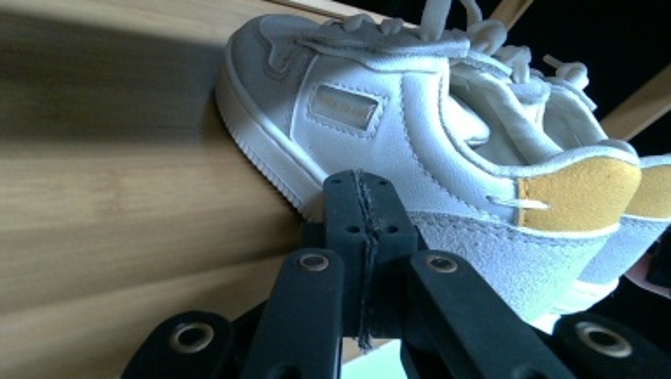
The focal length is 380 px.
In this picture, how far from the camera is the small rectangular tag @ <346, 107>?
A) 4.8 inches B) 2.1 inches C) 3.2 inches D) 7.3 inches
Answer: A
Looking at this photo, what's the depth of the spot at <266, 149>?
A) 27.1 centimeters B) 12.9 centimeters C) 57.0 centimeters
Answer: B
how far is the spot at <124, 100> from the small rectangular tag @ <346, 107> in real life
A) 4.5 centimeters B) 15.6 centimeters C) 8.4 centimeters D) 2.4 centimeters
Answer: C
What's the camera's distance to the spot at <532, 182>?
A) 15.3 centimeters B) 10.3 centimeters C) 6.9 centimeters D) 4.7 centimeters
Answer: B
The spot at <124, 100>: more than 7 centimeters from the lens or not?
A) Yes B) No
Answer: A
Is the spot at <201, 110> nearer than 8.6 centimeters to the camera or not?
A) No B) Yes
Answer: A
